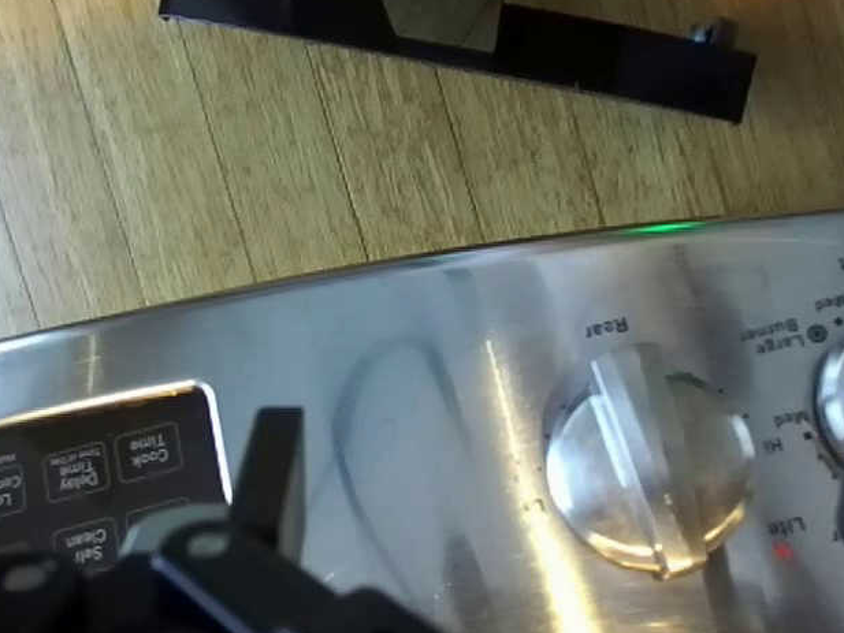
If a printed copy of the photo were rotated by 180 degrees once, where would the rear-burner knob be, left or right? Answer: left
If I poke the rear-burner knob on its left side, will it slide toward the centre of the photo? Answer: no
